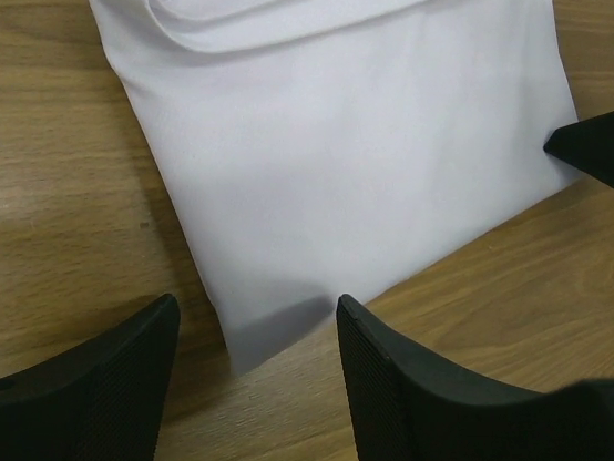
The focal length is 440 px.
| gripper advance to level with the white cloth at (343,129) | 5.9 cm. |
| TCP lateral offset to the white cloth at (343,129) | 3.3 cm right. |
